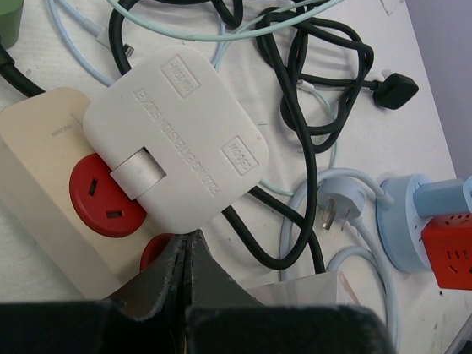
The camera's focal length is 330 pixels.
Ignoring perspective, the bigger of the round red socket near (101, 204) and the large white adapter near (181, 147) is the large white adapter.
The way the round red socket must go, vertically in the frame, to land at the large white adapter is up.
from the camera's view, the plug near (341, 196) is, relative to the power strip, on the right.
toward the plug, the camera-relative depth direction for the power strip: farther
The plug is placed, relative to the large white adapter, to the right in this shot.
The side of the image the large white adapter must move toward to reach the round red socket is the left.
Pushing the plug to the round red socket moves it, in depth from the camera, closer
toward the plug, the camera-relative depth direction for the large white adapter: farther
